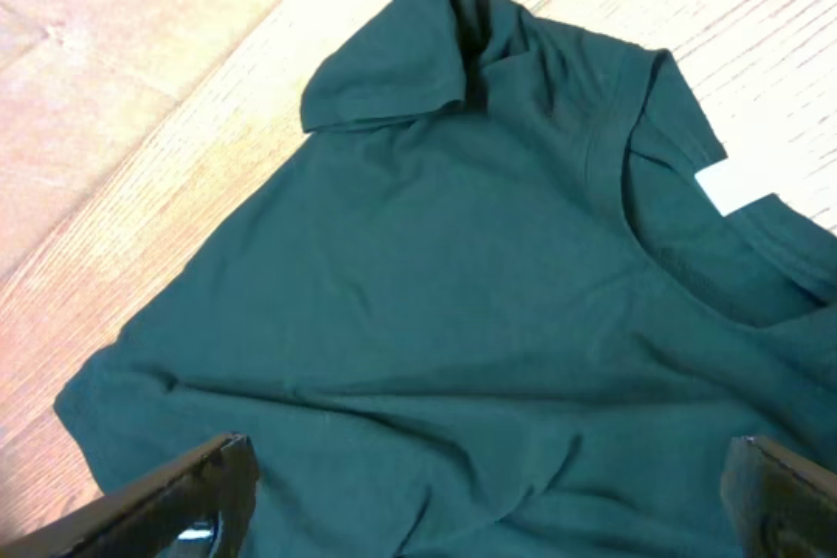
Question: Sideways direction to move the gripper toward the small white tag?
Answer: right

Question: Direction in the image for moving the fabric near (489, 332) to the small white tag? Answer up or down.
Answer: up

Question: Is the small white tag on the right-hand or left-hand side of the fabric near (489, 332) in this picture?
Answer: right

